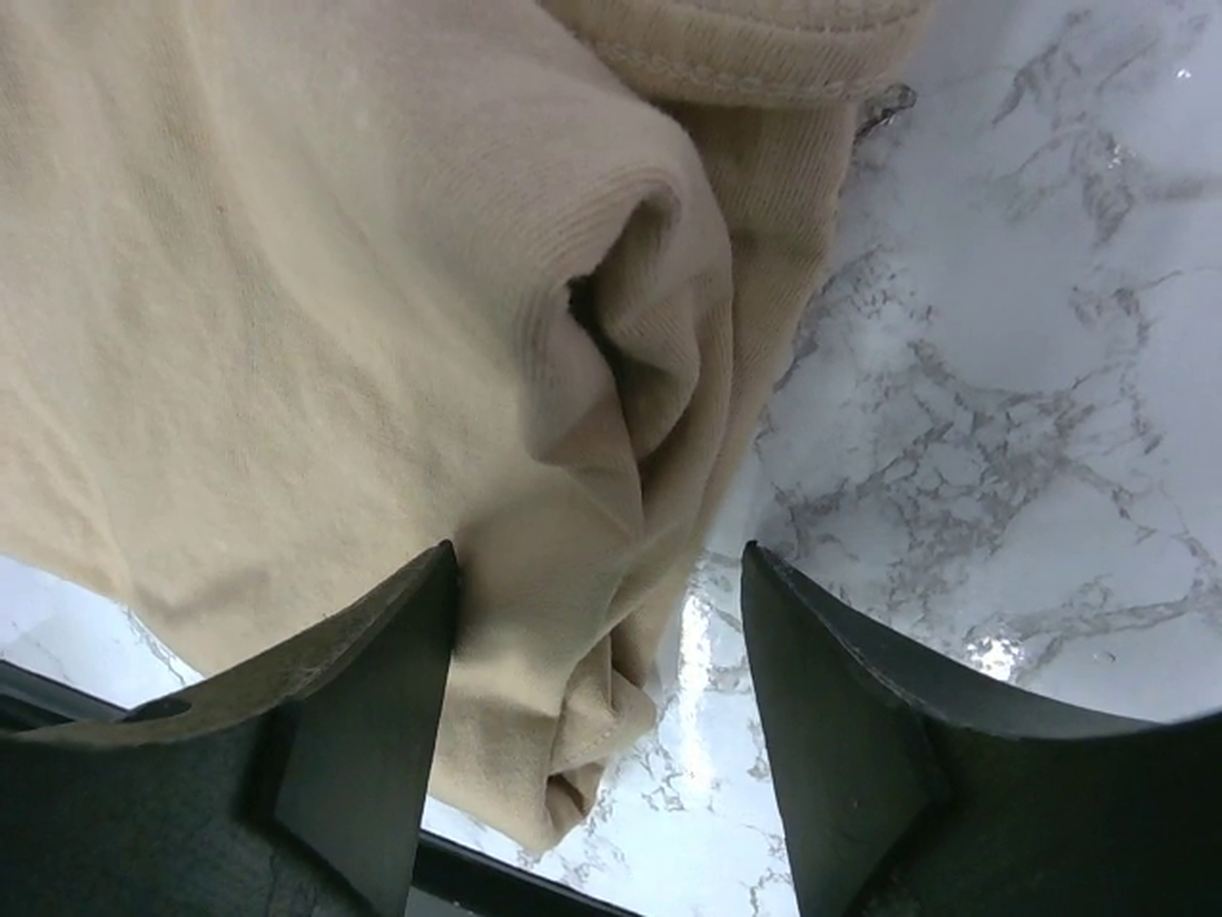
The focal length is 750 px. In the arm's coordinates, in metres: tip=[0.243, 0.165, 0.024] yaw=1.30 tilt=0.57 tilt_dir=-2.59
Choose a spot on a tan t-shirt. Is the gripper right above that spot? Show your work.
Tan t-shirt: pixel (289, 325)
Spot straight below the gripper: (597, 564)
Error right in the image ~ -0.059 m
Error up in the image ~ 0.045 m
Image right, in the arm's axes = (cos(yaw), sin(yaw)) = (cos(1.30), sin(1.30)) = (0.267, 0.964)
Image up, in the arm's axes = (-sin(yaw), cos(yaw)) = (-0.964, 0.267)
Move = error right * image right + error up * image up = -0.059 * (0.267, 0.964) + 0.045 * (-0.964, 0.267) = (-0.059, -0.045) m
Target = tip + move = (0.243, 0.165) + (-0.059, -0.045) = (0.184, 0.120) m
Length of the move = sqrt((-0.059)**2 + (-0.045)**2) = 0.074 m
Lined up (within 0.02 m)? 0.074 >= 0.02, so no
